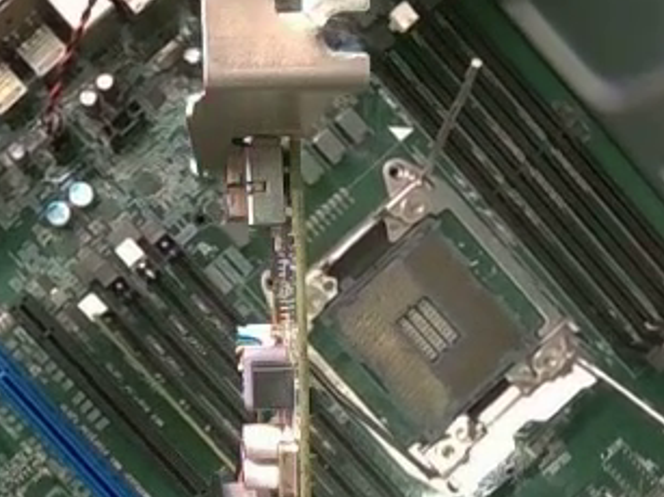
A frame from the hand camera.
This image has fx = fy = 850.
> Please report the distance between the lens and the empty CPU socket at (422,312). In inches, please.
Maybe 11.6 inches.
> What is the distance between the camera and the spot at (379,27) (inches)?
Looks like 11.5 inches.
> What's the distance from my viewpoint to the spot at (117,141) (inches)?
The camera is 11.1 inches from the spot at (117,141).
